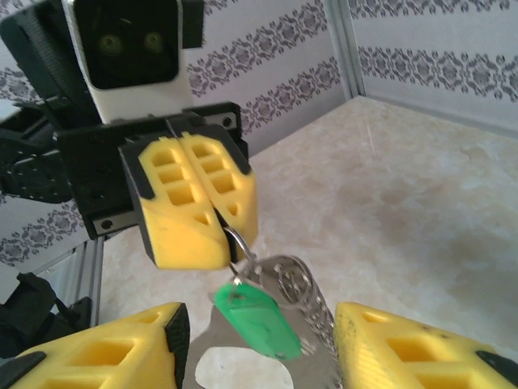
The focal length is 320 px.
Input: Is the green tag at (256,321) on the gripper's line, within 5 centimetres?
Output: Yes
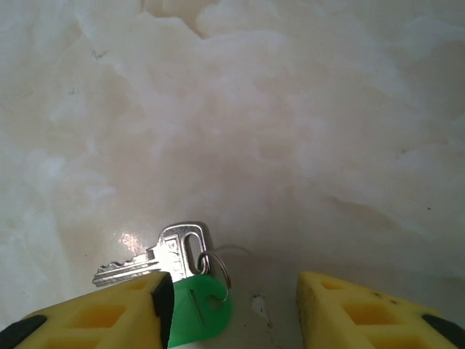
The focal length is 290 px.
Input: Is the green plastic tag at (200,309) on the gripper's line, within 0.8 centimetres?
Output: No
